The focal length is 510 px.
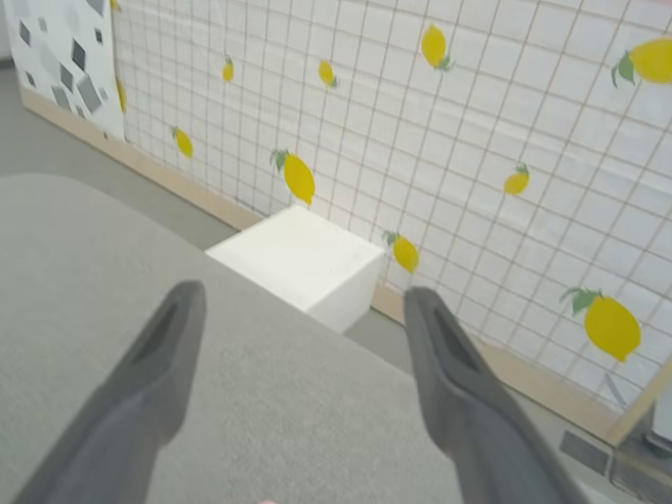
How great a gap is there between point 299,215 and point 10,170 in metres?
0.813

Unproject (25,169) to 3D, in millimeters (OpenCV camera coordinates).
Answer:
(-820, -219, 1267)

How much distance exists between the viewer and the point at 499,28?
0.701 meters

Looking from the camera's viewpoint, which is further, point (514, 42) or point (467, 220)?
point (467, 220)

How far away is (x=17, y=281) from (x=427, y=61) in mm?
626

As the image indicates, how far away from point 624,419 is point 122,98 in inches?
48.98

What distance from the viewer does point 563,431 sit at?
0.848 m

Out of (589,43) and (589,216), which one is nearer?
(589,43)

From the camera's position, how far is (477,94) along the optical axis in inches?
29.52

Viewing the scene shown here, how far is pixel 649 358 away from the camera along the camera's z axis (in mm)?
754

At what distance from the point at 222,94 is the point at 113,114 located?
43.6 centimetres

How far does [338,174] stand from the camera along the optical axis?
948 millimetres

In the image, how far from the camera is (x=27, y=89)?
1505 mm

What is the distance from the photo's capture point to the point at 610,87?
658 mm

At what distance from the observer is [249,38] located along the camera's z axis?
93.6cm

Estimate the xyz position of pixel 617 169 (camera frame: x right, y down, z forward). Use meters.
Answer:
(0.362, -0.107, 0.689)

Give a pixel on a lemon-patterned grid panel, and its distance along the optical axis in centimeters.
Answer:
[451, 91], 77.1 centimeters
